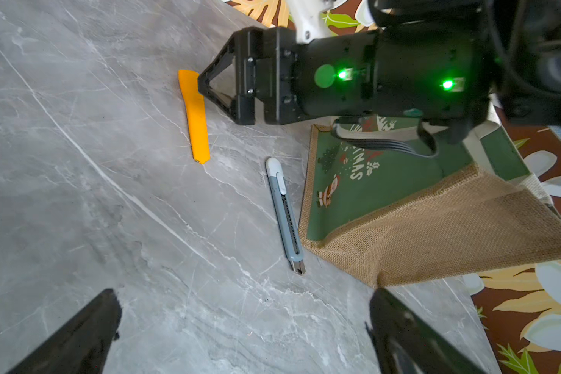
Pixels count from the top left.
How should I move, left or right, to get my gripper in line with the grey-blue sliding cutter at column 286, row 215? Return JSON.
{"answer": "right"}
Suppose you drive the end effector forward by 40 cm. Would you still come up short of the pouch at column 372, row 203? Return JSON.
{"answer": false}
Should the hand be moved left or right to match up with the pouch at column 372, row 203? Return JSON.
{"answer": "right"}
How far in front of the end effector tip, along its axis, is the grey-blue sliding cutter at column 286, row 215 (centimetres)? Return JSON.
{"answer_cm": 23.8}
